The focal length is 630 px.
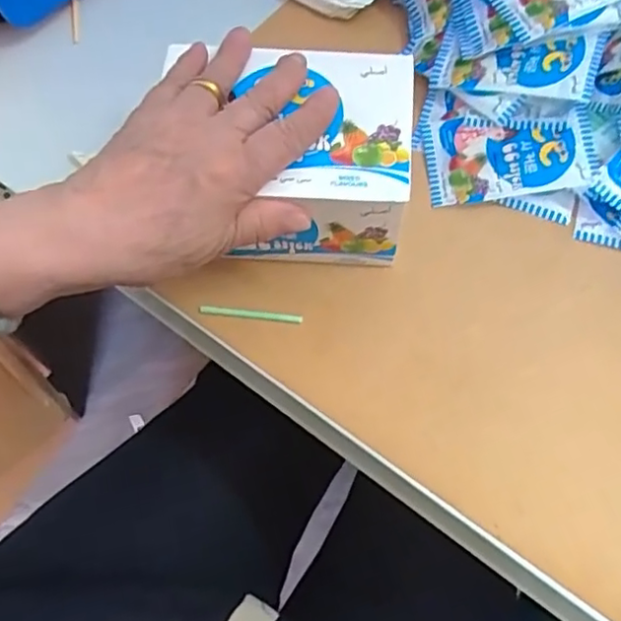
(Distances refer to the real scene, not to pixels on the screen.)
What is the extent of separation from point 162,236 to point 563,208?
25.5 cm

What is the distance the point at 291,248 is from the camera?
0.372 meters

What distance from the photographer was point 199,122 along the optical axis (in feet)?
1.034

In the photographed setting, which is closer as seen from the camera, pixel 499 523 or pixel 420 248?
pixel 499 523

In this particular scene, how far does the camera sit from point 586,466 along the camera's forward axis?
13.29 inches

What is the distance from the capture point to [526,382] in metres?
0.360

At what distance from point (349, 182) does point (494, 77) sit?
154 mm

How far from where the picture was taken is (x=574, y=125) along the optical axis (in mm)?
399

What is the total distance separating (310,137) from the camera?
332 mm

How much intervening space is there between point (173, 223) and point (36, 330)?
2.391 ft

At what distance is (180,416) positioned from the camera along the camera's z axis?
1.696 feet

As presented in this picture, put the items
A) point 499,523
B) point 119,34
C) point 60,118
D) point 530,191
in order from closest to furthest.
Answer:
point 499,523 → point 530,191 → point 119,34 → point 60,118

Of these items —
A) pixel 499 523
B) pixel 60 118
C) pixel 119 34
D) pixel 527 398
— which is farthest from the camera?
pixel 60 118

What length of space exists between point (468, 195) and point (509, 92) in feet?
0.240

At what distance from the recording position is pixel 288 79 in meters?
0.345

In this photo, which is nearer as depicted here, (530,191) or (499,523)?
(499,523)

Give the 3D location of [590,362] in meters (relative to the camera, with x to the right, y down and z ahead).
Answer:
(0.163, 0.030, 0.366)

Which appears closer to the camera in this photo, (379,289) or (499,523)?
(499,523)

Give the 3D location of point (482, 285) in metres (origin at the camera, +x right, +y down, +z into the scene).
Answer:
(0.105, -0.015, 0.384)

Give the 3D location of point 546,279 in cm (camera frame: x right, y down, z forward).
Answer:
(14.5, -1.9, 38.7)

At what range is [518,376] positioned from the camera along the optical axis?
0.362m

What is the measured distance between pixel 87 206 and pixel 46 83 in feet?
0.861
